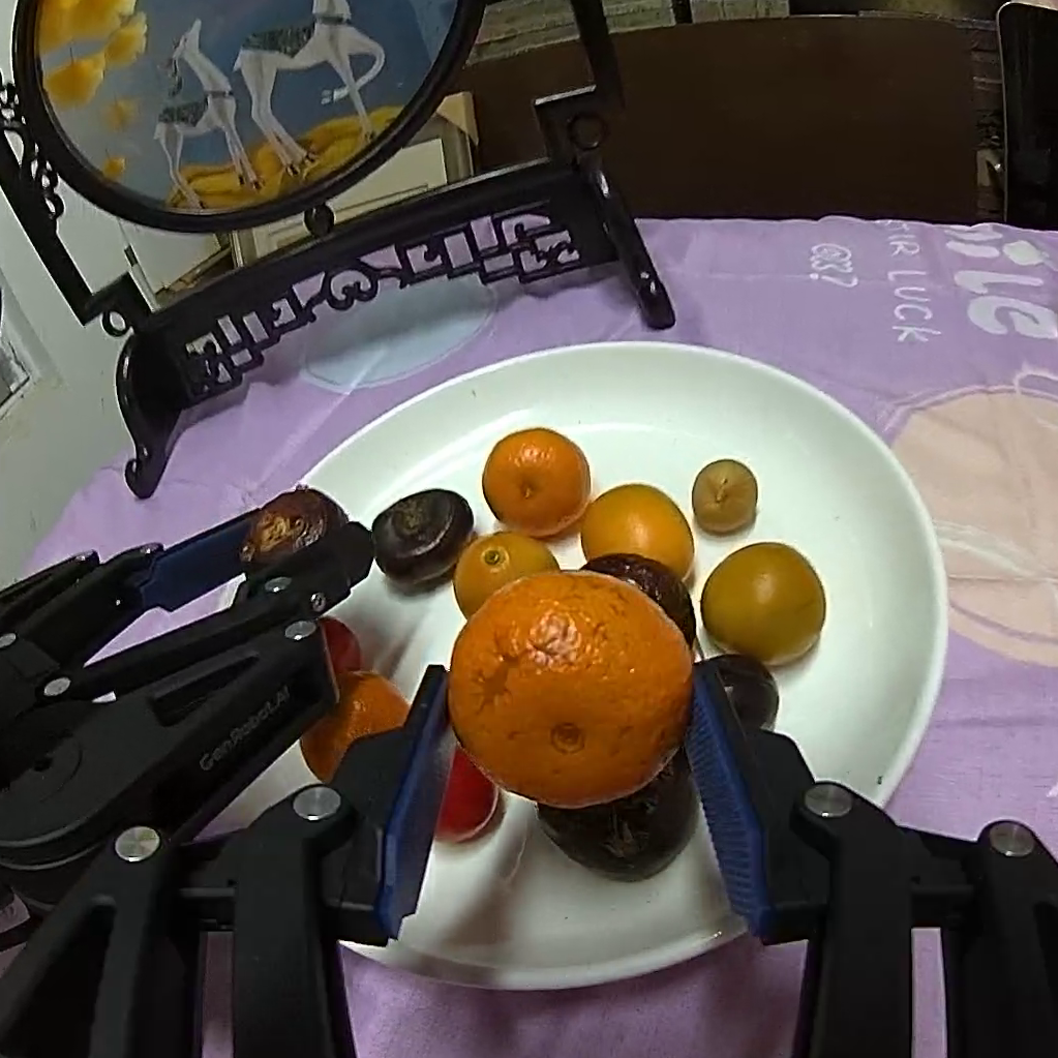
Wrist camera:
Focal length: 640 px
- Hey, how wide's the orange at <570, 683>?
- 4.3 cm
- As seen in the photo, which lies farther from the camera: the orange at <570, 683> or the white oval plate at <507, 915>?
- the white oval plate
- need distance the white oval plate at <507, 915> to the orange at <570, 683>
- 9.4 cm
